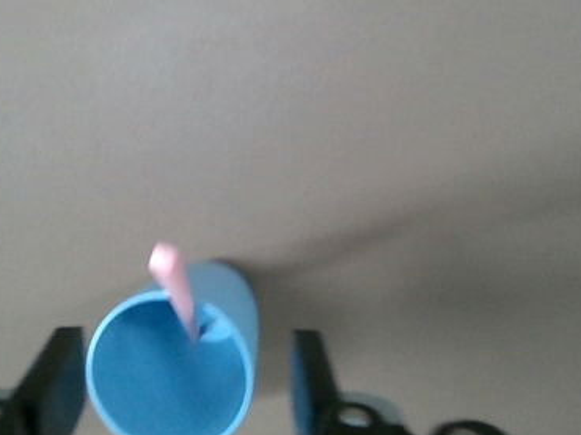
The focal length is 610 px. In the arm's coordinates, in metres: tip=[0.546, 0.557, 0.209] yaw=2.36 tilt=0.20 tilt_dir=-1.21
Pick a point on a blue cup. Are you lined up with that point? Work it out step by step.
Blue cup: pixel (170, 393)
Where the gripper would land: (274, 227)
Gap right in the picture ~ -0.048 m
Gap up in the picture ~ -0.076 m
Picture right, in the arm's axes = (cos(yaw), sin(yaw)) = (cos(2.36), sin(2.36)) = (-0.710, 0.704)
Picture up, in the arm's axes = (-sin(yaw), cos(yaw)) = (-0.704, -0.710)
Move = gap right * picture right + gap up * picture up = -0.048 * (-0.710, 0.704) + (-0.076) * (-0.704, -0.710) = (0.088, 0.020) m
Target = tip + move = (0.546, 0.557) + (0.088, 0.020) = (0.634, 0.577) m
Length of the move = sqrt(0.088**2 + 0.020**2) = 0.090 m
Lined up (within 0.02 m)? 0.090 >= 0.02, so no
